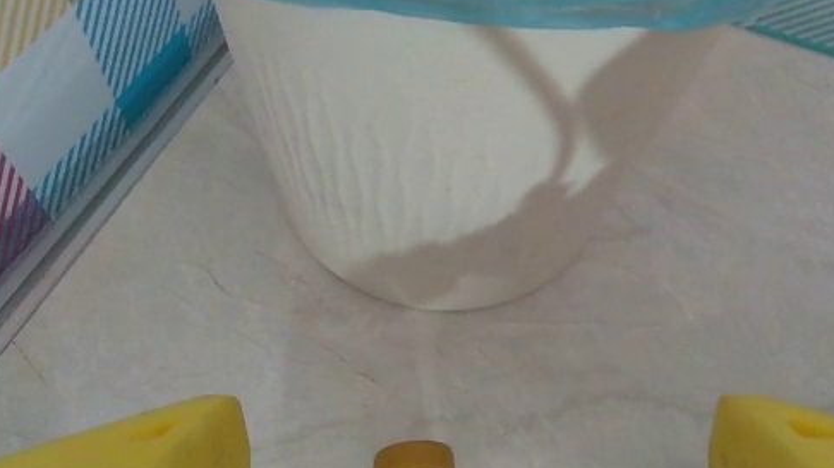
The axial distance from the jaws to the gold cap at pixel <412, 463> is 0.156 m.
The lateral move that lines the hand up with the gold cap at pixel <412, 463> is 0.029 m left.
